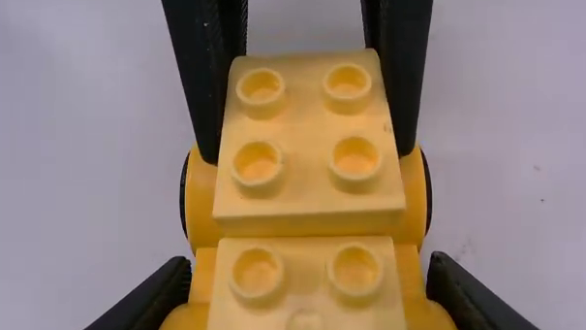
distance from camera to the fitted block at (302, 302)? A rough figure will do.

2 inches

